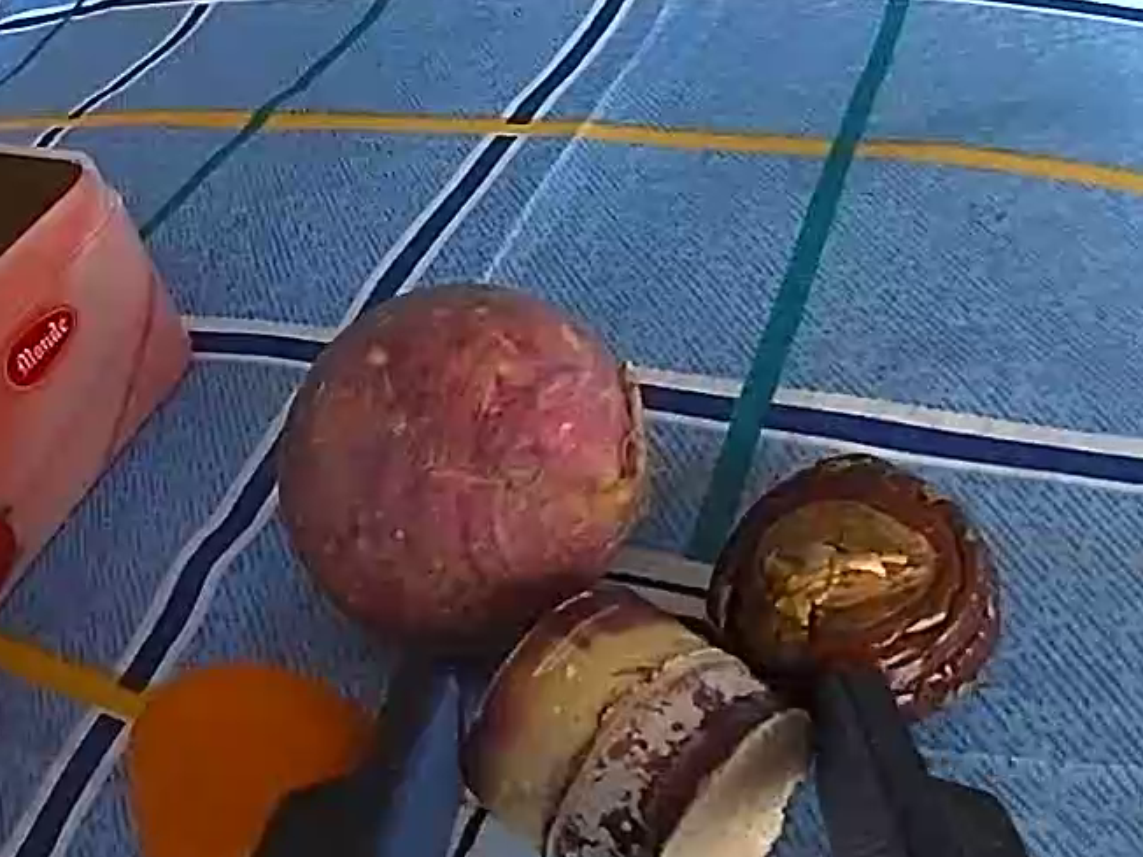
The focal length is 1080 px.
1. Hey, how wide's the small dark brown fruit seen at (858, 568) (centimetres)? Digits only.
3.6
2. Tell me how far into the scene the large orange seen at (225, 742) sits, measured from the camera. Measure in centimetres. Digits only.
11.4
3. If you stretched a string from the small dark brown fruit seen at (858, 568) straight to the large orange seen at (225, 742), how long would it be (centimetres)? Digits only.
7.8
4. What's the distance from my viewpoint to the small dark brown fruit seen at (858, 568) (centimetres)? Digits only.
12.8
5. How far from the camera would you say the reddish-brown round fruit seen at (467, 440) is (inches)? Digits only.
5.0
